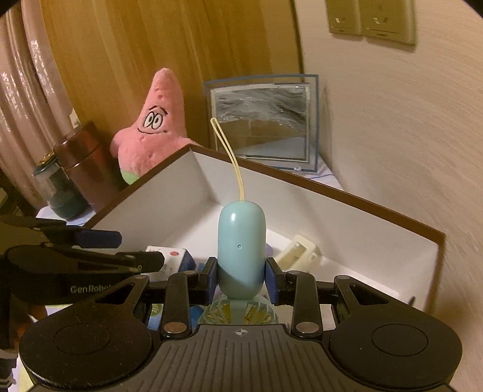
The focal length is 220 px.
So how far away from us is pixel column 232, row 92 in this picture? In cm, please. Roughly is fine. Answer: 37 centimetres.
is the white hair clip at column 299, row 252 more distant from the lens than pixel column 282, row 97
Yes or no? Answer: No.
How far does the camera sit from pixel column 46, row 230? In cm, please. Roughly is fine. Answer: 14 centimetres.
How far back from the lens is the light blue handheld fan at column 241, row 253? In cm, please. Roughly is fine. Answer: 13 centimetres.
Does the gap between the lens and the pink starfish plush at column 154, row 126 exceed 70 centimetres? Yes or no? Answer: No.
